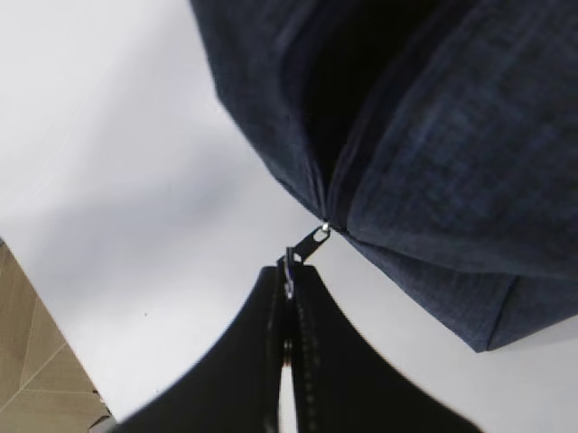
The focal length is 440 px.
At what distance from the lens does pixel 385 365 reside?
7.3cm

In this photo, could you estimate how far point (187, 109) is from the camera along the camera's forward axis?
0.30 m

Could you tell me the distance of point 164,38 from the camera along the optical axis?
0.33m

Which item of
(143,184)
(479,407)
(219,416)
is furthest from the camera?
(143,184)

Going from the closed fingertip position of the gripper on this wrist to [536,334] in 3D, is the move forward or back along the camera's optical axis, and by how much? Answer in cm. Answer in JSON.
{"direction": "forward", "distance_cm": 8.0}

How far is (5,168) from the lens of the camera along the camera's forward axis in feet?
1.10

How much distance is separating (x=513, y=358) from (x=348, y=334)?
0.16 meters

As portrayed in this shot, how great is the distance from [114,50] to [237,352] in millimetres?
325

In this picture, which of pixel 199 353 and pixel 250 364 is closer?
pixel 250 364

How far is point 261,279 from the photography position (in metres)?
0.10

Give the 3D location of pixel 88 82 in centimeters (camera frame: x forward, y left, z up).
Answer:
(33.7, 15.3, 8.9)

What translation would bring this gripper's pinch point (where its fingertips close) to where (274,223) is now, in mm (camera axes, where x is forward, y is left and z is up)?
(131, 9, 12)

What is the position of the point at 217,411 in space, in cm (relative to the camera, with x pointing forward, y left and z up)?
(5.9, 1.0, -2.8)

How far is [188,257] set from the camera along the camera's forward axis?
26.2 centimetres

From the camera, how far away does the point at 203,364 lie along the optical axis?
7.3 cm

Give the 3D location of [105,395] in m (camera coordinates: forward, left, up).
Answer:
(0.245, 0.102, -0.107)

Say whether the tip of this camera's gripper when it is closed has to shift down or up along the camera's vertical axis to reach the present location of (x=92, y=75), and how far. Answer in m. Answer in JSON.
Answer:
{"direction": "up", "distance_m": 0.120}

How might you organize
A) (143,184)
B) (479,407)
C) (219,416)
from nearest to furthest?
(219,416)
(479,407)
(143,184)

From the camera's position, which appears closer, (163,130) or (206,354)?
(206,354)

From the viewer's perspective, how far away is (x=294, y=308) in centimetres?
9.6

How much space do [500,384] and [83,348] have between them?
0.733 ft

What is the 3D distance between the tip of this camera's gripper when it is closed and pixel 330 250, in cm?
12.9

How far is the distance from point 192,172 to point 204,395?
8.98 inches

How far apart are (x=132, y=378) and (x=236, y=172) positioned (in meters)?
0.13

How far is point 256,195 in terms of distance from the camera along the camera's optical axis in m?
0.26

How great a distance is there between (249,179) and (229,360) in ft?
0.65

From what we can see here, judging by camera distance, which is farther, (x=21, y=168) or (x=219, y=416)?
(x=21, y=168)
